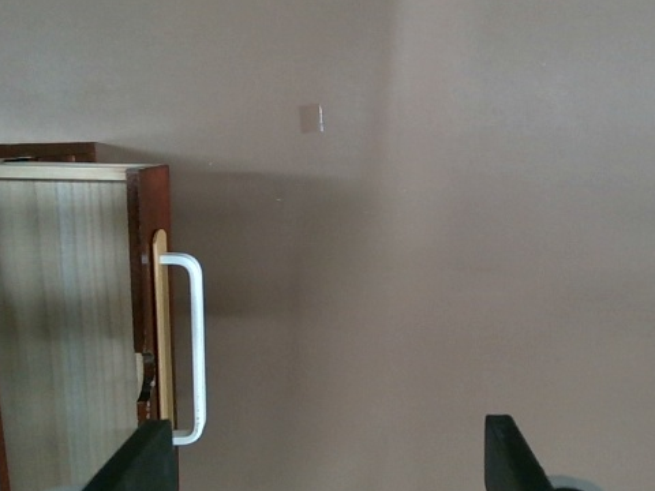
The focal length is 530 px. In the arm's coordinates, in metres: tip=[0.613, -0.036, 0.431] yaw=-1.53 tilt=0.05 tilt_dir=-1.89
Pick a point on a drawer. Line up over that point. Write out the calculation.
Drawer: pixel (53, 332)
Where the gripper would land: (331, 208)
Error right in the image ≈ -0.232 m
Error up in the image ≈ -0.078 m
Image right, in the arm's axes = (cos(yaw), sin(yaw)) = (cos(-1.53), sin(-1.53)) = (0.041, -0.999)
Image up, in the arm's axes = (-sin(yaw), cos(yaw)) = (0.999, 0.041)
Move = error right * image right + error up * image up = -0.232 * (0.041, -0.999) + (-0.078) * (0.999, 0.041) = (-0.087, 0.229) m
Target = tip + move = (0.613, -0.036) + (-0.087, 0.229) = (0.526, 0.193) m
Length of the move = sqrt((-0.087)^2 + 0.229^2) = 0.245 m
Lined up before moving (within 0.02 m)? 0.245 >= 0.02, so no
